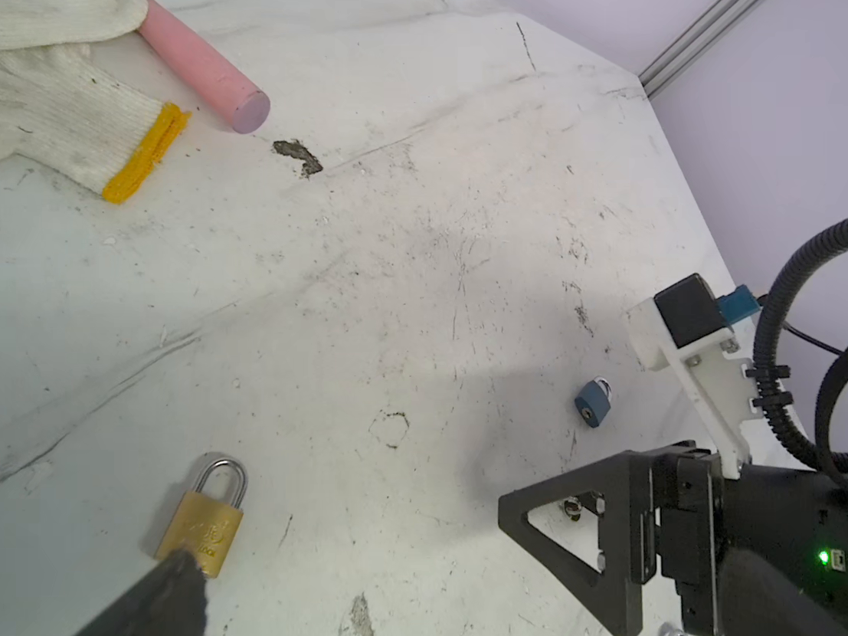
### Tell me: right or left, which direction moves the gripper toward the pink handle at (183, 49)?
left

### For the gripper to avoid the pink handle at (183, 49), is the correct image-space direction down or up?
down

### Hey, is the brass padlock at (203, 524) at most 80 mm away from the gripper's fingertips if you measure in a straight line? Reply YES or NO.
NO

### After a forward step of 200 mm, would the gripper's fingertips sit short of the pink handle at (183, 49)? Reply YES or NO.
YES

